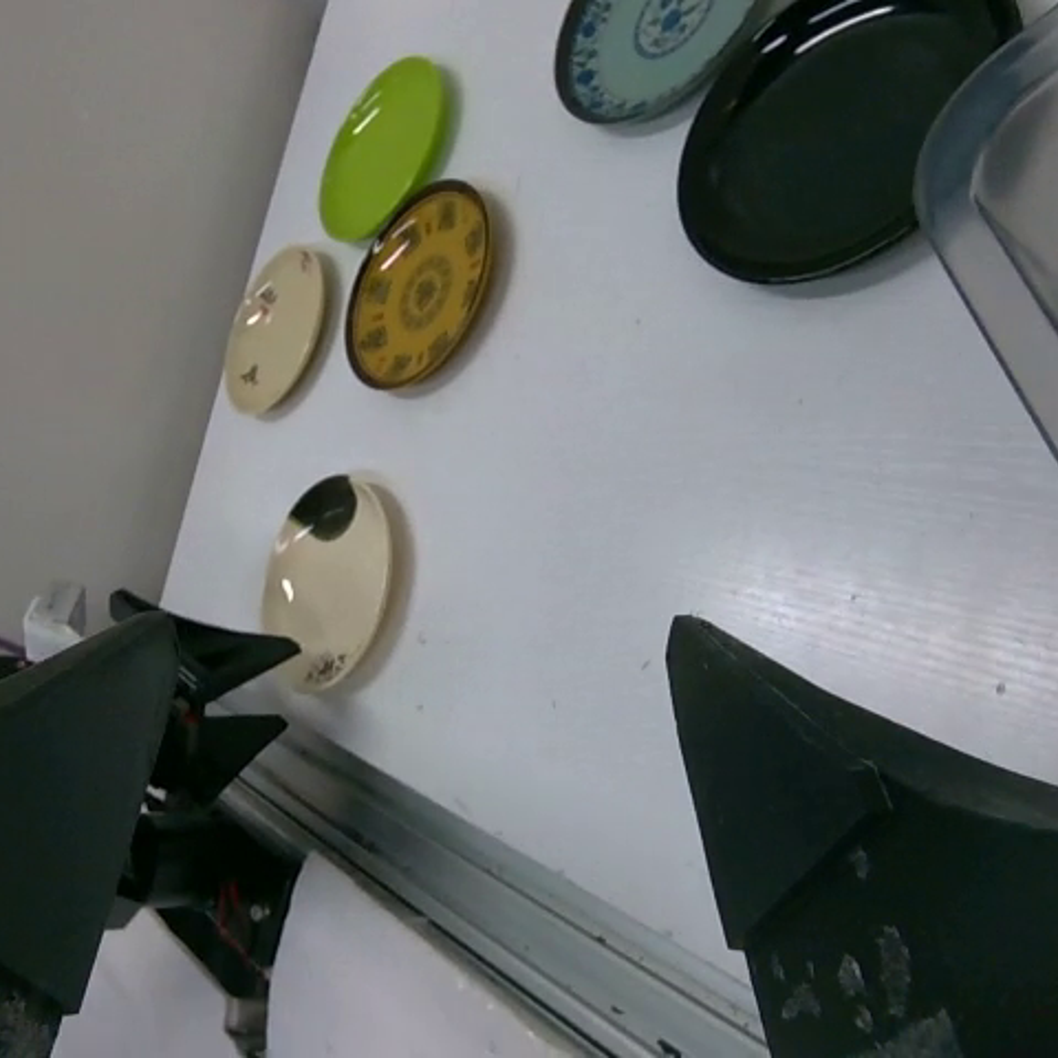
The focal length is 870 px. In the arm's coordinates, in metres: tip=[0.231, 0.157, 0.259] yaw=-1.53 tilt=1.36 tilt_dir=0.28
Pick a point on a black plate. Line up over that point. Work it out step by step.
Black plate: pixel (812, 126)
Going straight down, the gripper lands at: (960, 753)
Offset right in the picture ≈ -0.001 m
Offset up in the picture ≈ 0.279 m
Picture right, in the arm's axes = (cos(yaw), sin(yaw)) = (cos(-1.53), sin(-1.53)) = (0.041, -0.999)
Picture up, in the arm's axes = (-sin(yaw), cos(yaw)) = (0.999, 0.041)
Move = offset right · picture right + offset up · picture up = -0.001 · (0.041, -0.999) + 0.279 · (0.999, 0.041) = (0.279, 0.012) m
New position = tip + move = (0.231, 0.157) + (0.279, 0.012) = (0.510, 0.169) m
Distance to move = √(0.279² + 0.012²) = 0.279 m
Lined up to begin with (within 0.02 m)? 0.279 ≥ 0.02, so no
